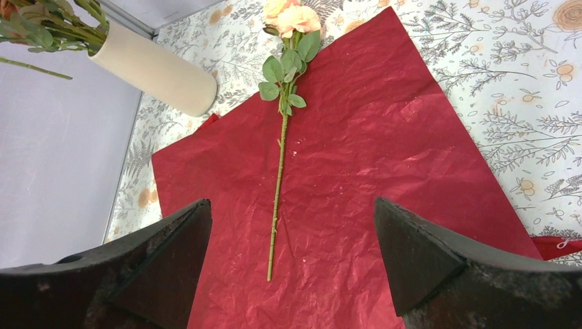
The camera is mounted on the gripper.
To grasp the vase, the gripper must open about 8.5 cm.
Lengthwise, the vase comes in at around 20.6 cm.
By my estimate, the big yellow rose located at (298,18) is 46.8 cm from the camera.
Measured in 3D, the distance from the vase located at (154,70) to the big yellow rose located at (298,18) is 25.9 cm.
